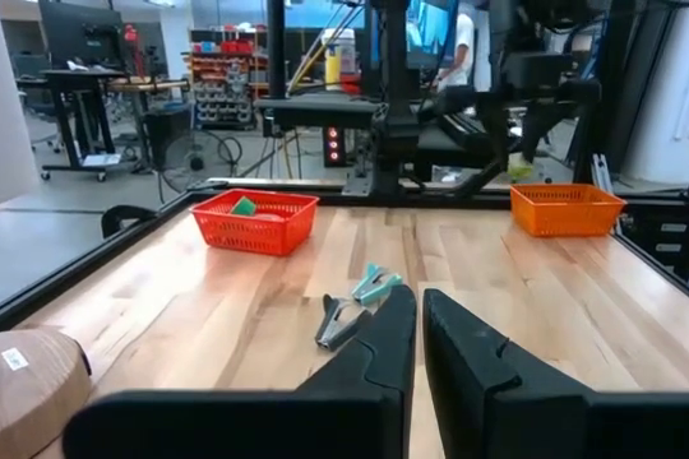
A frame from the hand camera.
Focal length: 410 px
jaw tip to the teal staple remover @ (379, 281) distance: 14.7 in
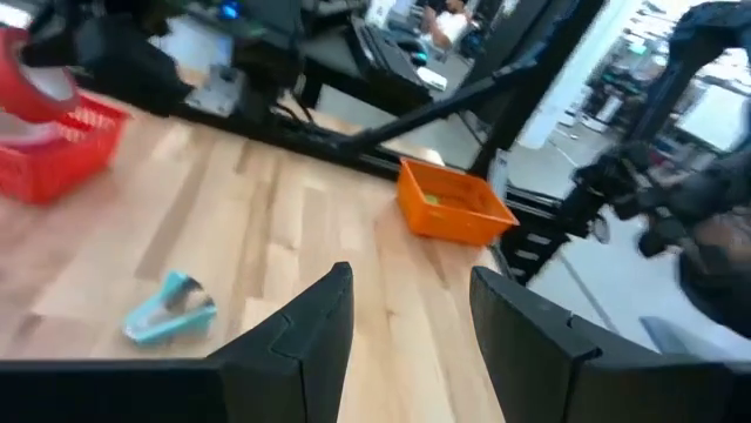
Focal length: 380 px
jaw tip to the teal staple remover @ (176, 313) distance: 9.0 in
